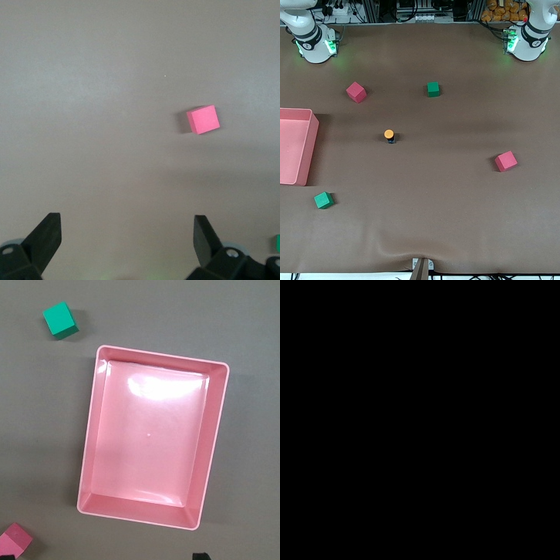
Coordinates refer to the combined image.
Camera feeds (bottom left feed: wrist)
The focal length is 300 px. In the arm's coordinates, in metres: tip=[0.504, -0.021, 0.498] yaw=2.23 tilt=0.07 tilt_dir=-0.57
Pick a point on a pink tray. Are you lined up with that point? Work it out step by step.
Pink tray: pixel (88, 457)
Where the gripper would land: (132, 444)
Error right in the image ~ -0.086 m
Error up in the image ~ -0.015 m
Image right, in the arm's axes = (cos(yaw), sin(yaw)) = (cos(2.23), sin(2.23)) = (-0.612, 0.790)
Image up, in the arm's axes = (-sin(yaw), cos(yaw)) = (-0.790, -0.612)
Move = error right * image right + error up * image up = -0.086 * (-0.612, 0.790) + (-0.015) * (-0.790, -0.612) = (0.064, -0.059) m
New position = tip + move = (0.504, -0.021) + (0.064, -0.059) = (0.568, -0.080) m
Distance to move = sqrt(0.064**2 + (-0.059)**2) = 0.087 m
Lined up (within 0.02 m)? 0.087 >= 0.02, so no
